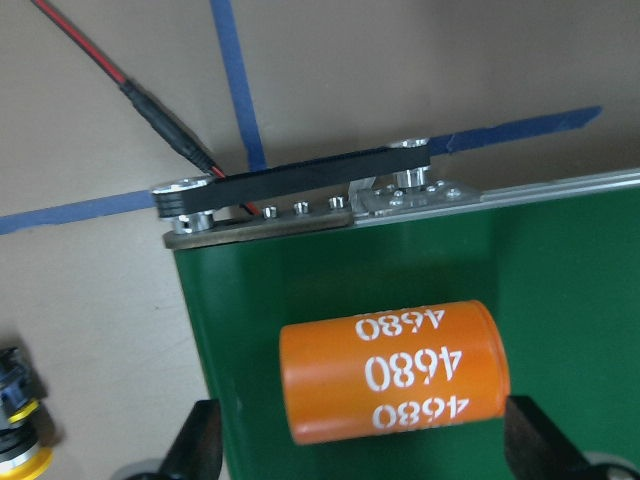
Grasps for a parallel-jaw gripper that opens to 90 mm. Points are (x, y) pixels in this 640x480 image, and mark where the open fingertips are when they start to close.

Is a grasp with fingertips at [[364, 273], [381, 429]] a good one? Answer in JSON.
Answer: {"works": true}

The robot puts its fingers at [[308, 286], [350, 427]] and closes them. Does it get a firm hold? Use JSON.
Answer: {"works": true}

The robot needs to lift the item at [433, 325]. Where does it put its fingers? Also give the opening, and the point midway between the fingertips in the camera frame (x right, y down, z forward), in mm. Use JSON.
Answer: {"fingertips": [[354, 440], [361, 263]], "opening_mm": 83, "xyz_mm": [15, 49, 197]}

